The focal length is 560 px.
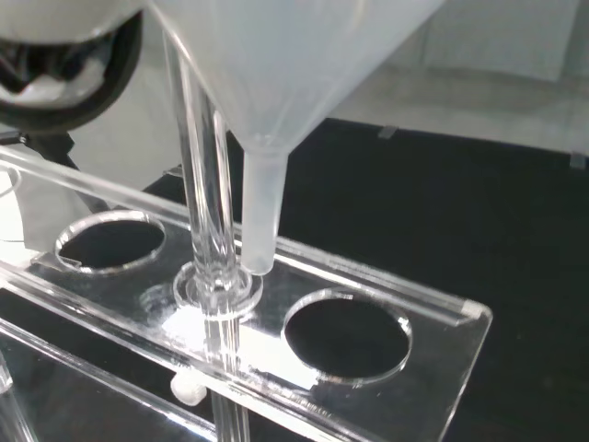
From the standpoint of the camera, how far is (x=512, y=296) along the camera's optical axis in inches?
19.12

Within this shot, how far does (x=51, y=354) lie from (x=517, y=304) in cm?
37.7

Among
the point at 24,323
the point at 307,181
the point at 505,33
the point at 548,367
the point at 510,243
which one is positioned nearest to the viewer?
the point at 548,367

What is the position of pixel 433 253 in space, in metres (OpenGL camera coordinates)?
(0.131, -0.031, -0.541)

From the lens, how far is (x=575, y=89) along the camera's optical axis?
36.30 inches

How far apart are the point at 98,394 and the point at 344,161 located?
0.418 meters

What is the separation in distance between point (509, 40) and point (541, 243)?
49.2 cm

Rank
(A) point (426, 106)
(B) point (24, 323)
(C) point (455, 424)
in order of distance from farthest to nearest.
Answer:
(A) point (426, 106)
(B) point (24, 323)
(C) point (455, 424)

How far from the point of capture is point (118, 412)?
1.277 ft

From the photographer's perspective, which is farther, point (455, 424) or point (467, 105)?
point (467, 105)

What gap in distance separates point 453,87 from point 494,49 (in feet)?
0.289

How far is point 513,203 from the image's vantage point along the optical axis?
2.020ft

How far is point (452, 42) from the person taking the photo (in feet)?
3.095

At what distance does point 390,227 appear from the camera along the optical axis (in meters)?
0.582

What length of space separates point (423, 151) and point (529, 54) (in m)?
0.332

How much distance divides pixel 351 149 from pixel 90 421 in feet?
1.556

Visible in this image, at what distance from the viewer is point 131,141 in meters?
0.949

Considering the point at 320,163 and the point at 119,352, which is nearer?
the point at 119,352

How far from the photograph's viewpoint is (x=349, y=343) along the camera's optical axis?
436mm

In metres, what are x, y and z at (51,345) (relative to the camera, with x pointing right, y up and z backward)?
(-0.192, -0.097, -0.445)

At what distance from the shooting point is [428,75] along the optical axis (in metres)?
0.977

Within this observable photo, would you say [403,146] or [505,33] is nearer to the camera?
[403,146]

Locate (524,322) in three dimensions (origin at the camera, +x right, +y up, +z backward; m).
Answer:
(0.183, -0.082, -0.458)
